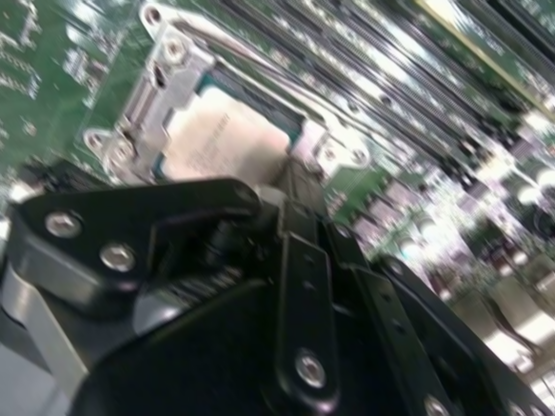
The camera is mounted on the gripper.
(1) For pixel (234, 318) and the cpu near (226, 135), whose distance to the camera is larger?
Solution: cpu near (226, 135)
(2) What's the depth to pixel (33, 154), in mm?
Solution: 161
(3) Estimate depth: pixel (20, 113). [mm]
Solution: 153
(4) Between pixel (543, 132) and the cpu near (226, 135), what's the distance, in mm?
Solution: 128
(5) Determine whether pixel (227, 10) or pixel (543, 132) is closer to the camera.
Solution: pixel (227, 10)
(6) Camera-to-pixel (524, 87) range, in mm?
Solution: 142
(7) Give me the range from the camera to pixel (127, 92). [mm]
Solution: 148
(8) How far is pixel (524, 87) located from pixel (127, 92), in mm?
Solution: 153
